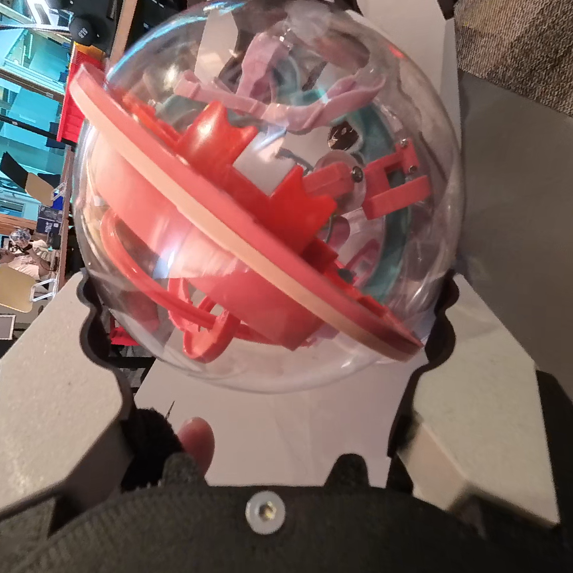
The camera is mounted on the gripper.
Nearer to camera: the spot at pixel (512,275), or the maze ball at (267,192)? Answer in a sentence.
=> Of the spot at pixel (512,275) and the maze ball at (267,192), the one in front from the camera's view is the maze ball at (267,192).
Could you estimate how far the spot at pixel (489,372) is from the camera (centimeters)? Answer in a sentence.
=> Looking through the camera, the spot at pixel (489,372) is about 8.0 cm away.
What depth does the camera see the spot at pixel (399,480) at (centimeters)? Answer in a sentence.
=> From the viewpoint of this photo, the spot at pixel (399,480) is 17.4 cm away.
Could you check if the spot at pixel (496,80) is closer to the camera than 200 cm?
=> Yep.
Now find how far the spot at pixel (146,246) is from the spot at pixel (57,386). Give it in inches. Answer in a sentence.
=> Between the spot at pixel (57,386) and the spot at pixel (146,246), the distance is 1.6 in.
